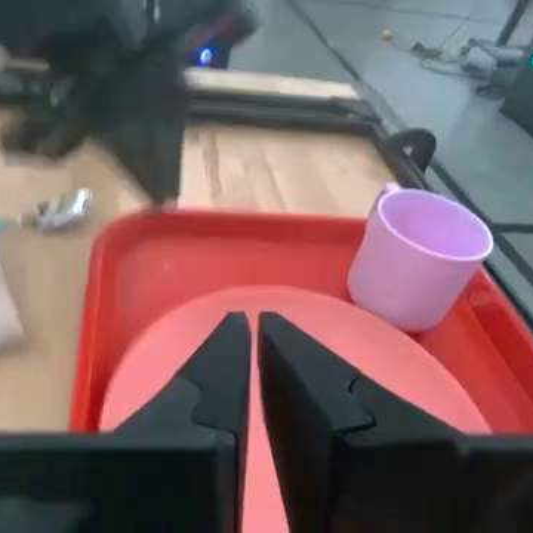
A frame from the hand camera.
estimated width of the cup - 8.8cm
